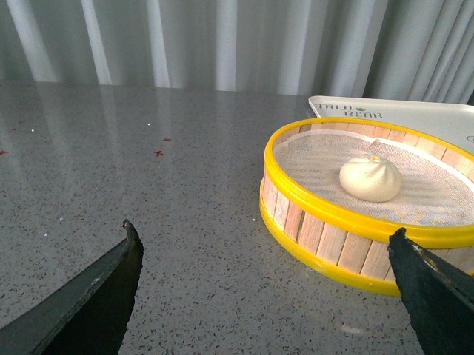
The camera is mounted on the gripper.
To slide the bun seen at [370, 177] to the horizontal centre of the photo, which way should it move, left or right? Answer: left
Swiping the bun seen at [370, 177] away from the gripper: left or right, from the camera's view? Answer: right
